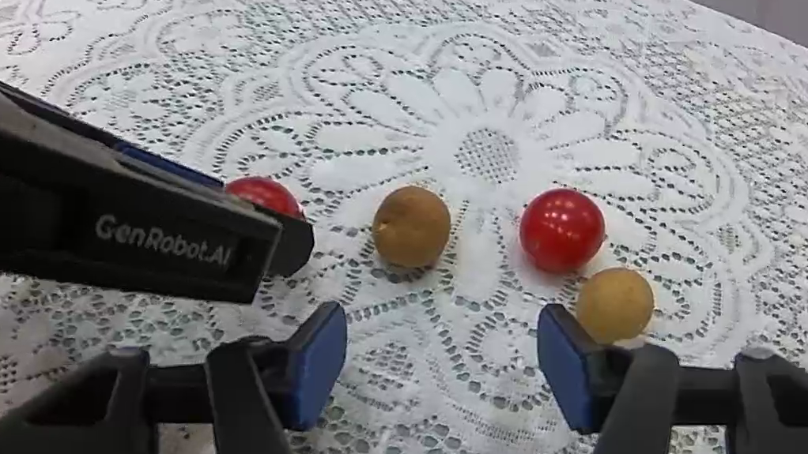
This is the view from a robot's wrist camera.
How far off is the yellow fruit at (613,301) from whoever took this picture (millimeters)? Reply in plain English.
From the lens, the yellow fruit at (613,301) is about 181 mm away.

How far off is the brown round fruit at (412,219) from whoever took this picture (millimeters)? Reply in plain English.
From the lens, the brown round fruit at (412,219) is about 196 mm away.

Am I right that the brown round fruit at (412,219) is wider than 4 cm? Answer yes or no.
no

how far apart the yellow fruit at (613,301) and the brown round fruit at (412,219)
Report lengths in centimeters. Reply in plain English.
The Euclidean distance from the yellow fruit at (613,301) to the brown round fruit at (412,219) measures 7.1 cm.

